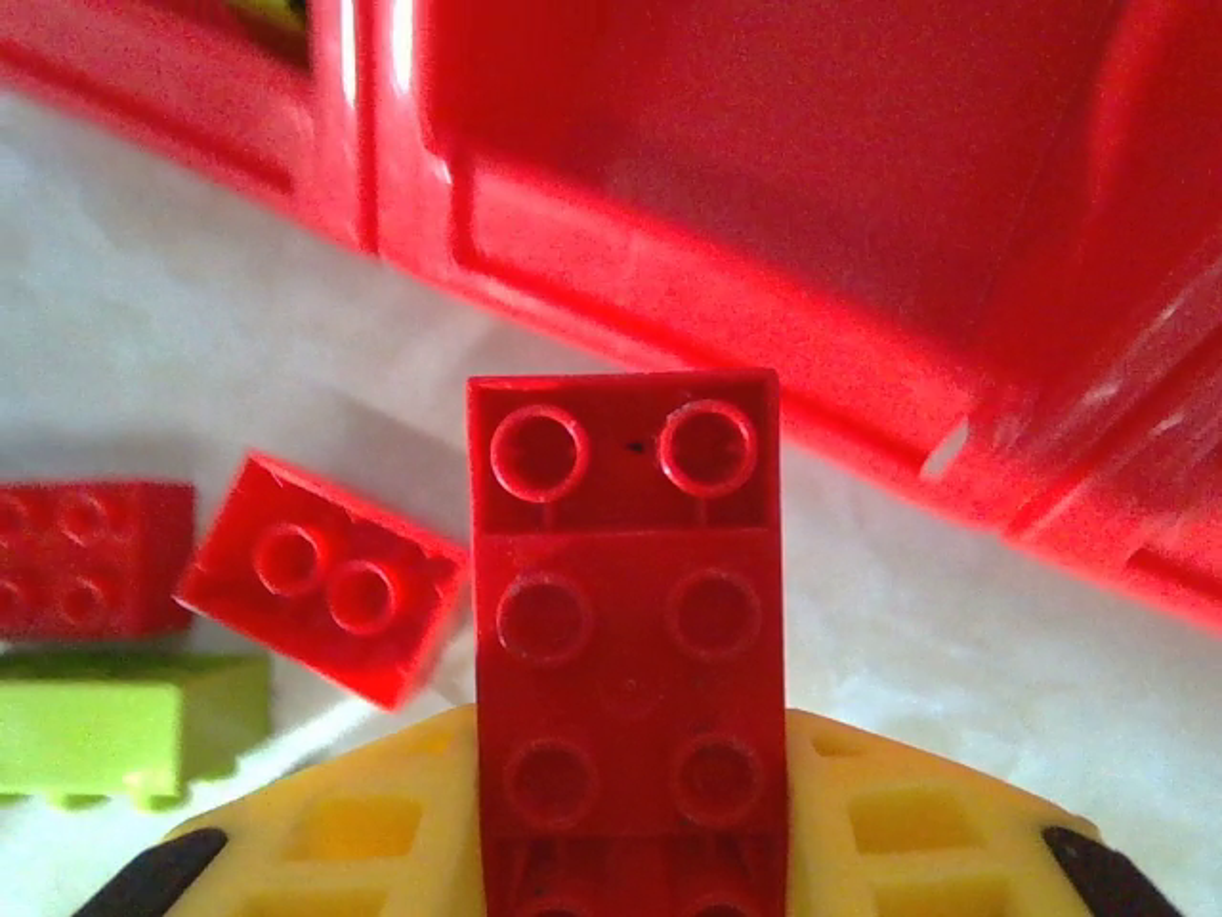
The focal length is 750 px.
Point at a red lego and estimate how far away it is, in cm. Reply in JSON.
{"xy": [319, 574], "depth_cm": 14.2}
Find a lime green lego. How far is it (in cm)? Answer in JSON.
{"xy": [96, 725], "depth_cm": 13.2}
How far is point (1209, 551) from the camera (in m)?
0.12
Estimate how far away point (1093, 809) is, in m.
0.15
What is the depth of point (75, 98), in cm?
14.1
